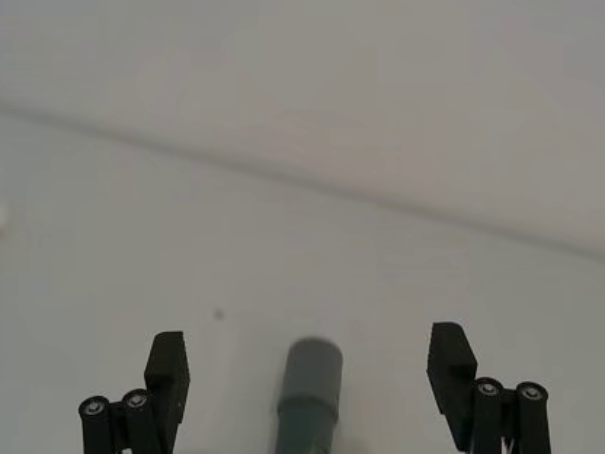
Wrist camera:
The spot at pixel [45, 341] and the spot at pixel [588, 70]: which is further from the camera?
spot at pixel [588, 70]
What depth would a depth sensor at the camera report for the spot at pixel [531, 117]? Measure in inches.
15.5
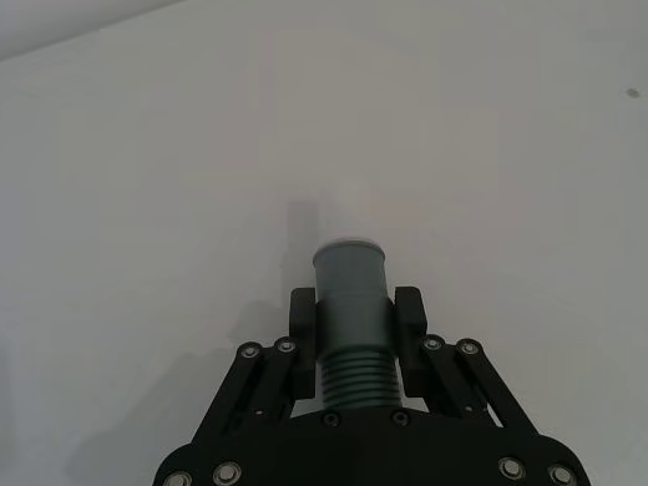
The spot at pixel [50, 423] and the spot at pixel [571, 31]: which is further from the camera?
spot at pixel [571, 31]
What depth would a depth sensor at the camera report for the spot at pixel [276, 228]? Measure in inches.
8.3
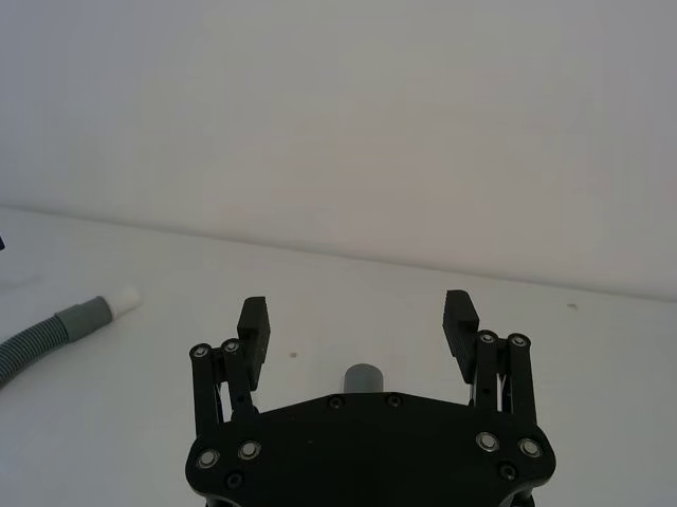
The spot at pixel [21, 449] and the spot at pixel [344, 165]: which is further from the camera?
spot at pixel [344, 165]
What depth would a depth sensor at the camera report for the spot at pixel [337, 94]? Measure in inches.
16.0
